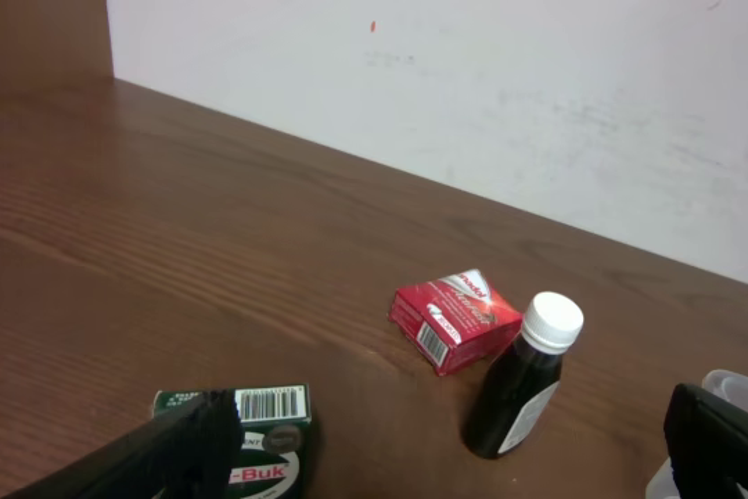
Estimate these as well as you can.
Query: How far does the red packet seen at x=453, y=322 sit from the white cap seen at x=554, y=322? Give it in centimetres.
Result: 10.4 centimetres
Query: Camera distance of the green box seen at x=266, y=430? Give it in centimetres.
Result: 20.2 centimetres
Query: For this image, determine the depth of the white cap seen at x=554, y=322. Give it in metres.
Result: 0.241 metres
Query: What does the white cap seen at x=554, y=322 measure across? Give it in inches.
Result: 1.2 inches
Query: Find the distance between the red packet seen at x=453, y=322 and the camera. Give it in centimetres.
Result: 33.0 centimetres
